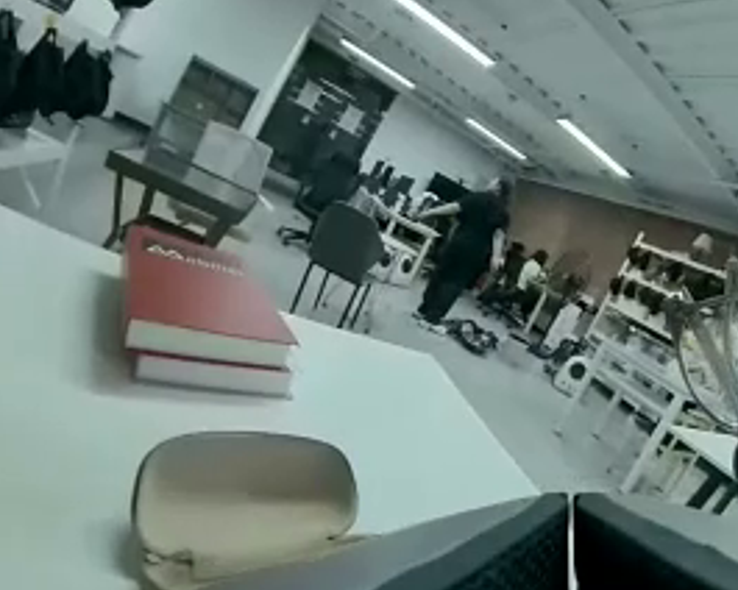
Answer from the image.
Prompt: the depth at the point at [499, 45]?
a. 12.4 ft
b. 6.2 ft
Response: a

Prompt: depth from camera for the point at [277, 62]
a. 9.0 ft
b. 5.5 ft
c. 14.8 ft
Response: c

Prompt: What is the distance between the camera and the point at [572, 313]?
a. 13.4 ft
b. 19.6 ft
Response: a

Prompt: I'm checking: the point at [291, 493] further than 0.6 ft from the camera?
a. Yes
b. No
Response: a

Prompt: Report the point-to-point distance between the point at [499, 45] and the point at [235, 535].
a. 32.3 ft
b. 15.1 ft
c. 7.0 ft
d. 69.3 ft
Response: b

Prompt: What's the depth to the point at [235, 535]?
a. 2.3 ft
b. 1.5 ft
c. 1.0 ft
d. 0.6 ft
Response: c

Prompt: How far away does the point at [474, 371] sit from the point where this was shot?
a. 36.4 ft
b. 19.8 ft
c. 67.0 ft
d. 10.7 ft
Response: d

